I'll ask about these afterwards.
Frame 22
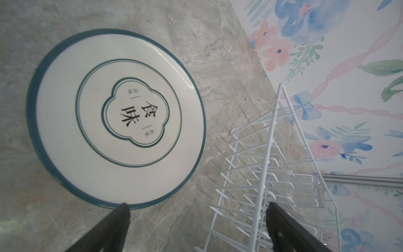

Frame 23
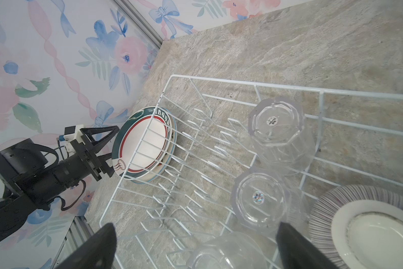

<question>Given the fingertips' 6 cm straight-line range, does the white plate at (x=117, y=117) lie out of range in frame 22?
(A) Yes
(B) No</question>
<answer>A</answer>
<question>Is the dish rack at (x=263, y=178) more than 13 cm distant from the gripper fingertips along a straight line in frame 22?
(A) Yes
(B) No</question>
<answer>B</answer>
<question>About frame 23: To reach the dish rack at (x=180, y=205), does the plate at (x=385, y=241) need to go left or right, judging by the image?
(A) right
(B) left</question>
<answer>B</answer>
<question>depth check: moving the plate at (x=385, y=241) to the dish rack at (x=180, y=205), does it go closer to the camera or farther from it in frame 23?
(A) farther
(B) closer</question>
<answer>A</answer>
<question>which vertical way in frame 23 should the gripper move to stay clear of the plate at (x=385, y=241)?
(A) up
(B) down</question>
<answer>A</answer>
